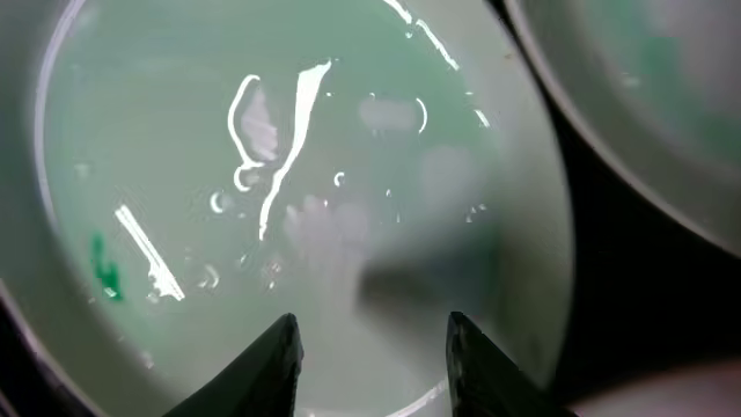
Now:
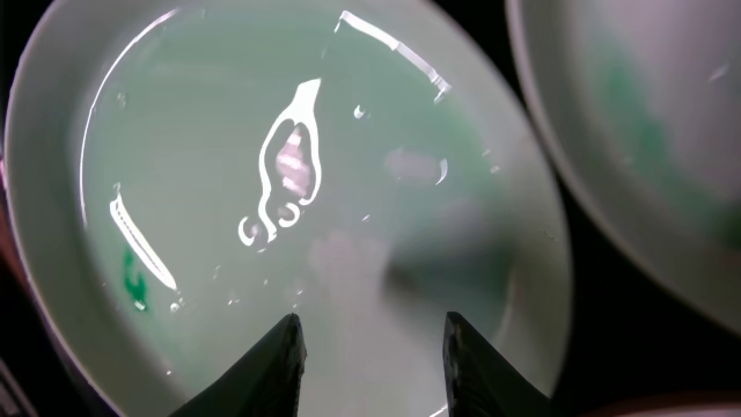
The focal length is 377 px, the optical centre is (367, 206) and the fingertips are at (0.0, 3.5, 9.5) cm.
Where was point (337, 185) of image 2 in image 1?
[311, 146]
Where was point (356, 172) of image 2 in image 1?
[329, 130]
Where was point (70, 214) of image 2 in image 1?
[34, 204]
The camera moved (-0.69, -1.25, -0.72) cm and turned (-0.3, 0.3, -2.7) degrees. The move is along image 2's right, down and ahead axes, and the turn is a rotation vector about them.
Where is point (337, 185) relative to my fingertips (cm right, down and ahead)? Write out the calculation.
Same point in image 1: (311, 146)
Lens distortion: small
Without the rotation = (311, 146) rotated by (0.3, -0.3, 2.7) degrees = (312, 141)
Shift in y = 141 - 185 = -44 px
Pixels from centre = 141 - 206 = -65 px
Depth = (focal length · move down - pixels from centre · move ahead) / shift = (377 · (-1.25) - (-65) · (-0.72)) / (-44) = (-471.25 - 46.8) / (-44) = -518.05 / (-44) = 11.8 cm
Right of the camera = (x - centre x) · depth / focal length = (337 - 367) · 11.8 / 377 = -0.9 cm
Down from the camera = (y - centre y) · depth / focal length = (185 - 206) · 11.8 / 377 = -0.7 cm
Offset = (right, down, depth) - fingertips = (-0.9, -0.7, 11.8) - (0.0, 3.5, 9.5) = (-0.9, -4.2, 2.3) cm
Between the fingers? no
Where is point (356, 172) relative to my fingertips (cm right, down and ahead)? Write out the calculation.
Same point in image 1: (329, 130)
Lens distortion: small
Without the rotation = (329, 130) rotated by (0.3, -0.3, 2.7) degrees = (331, 126)
Shift in y = 126 - 172 = -46 px
Pixels from centre = 126 - 206 = -80 px
Depth = (focal length · move down - pixels from centre · move ahead) / shift = (377 · (-1.25) - (-80) · (-0.72)) / (-46) = (-471.25 - 57.6) / (-46) = -528.85 / (-46) = 11.5 cm
Right of the camera = (x - centre x) · depth / focal length = (356 - 367) · 11.5 / 377 = -0.3 cm
Down from the camera = (y - centre y) · depth / focal length = (172 - 206) · 11.5 / 377 = -1.0 cm
Offset = (right, down, depth) - fingertips = (-0.3, -1.0, 11.5) - (0.0, 3.5, 9.5) = (-0.3, -4.5, 2.0) cm
Between the fingers? no
